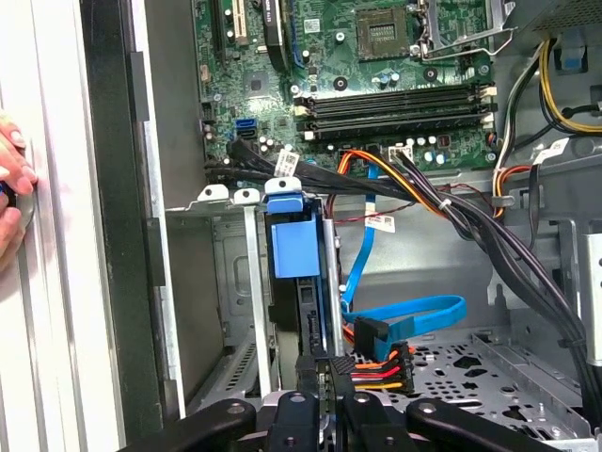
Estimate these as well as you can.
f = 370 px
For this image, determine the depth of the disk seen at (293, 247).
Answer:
Approximately 0.179 m.
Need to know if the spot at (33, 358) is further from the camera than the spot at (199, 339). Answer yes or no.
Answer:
Yes.
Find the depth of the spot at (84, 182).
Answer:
Approximately 0.351 m.
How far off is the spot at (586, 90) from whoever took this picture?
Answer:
Approximately 0.313 m.
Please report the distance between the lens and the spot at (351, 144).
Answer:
Approximately 0.310 m.
